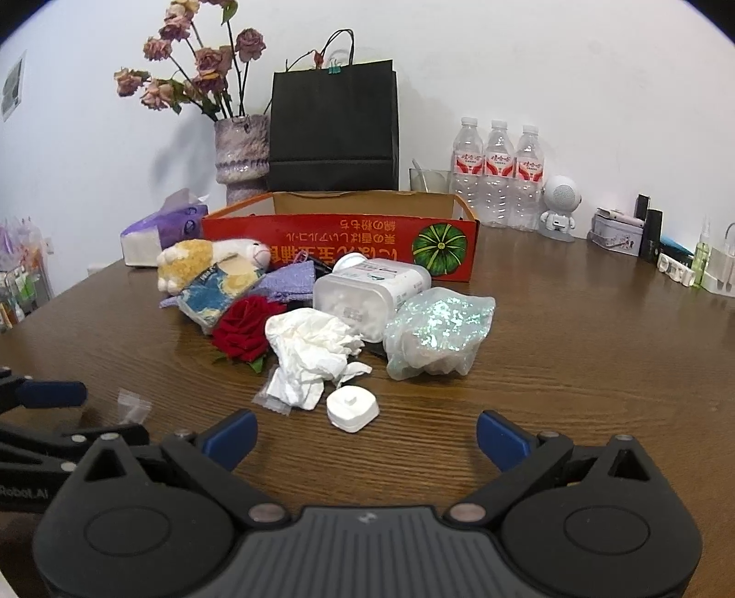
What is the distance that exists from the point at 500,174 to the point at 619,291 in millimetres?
341

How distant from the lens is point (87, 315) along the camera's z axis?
0.311 meters

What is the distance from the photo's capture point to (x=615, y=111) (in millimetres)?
478

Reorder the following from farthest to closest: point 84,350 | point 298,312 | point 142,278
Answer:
1. point 142,278
2. point 84,350
3. point 298,312

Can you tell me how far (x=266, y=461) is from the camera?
0.529ft

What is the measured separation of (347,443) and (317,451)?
1.7 cm

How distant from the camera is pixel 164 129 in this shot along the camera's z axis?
712 mm

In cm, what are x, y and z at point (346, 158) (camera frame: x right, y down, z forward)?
(-4.3, -32.2, 58.0)

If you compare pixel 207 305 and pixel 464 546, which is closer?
pixel 464 546

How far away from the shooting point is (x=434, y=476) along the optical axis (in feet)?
0.506

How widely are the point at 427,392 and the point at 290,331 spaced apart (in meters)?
0.093

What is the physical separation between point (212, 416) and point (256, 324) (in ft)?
0.233

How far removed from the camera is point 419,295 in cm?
21.3

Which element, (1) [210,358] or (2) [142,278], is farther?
(2) [142,278]

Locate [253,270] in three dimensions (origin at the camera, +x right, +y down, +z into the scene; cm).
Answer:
(-9.1, -4.8, 25.6)

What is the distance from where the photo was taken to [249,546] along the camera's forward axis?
45 mm

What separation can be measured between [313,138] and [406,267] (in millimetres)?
456

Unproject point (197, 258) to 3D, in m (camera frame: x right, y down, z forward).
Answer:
(-0.166, -0.071, 0.296)

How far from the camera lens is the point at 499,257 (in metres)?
0.459

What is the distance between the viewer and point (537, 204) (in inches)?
23.76

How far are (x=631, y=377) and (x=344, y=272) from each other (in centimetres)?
24.7

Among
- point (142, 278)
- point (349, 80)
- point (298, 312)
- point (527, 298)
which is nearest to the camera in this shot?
point (298, 312)
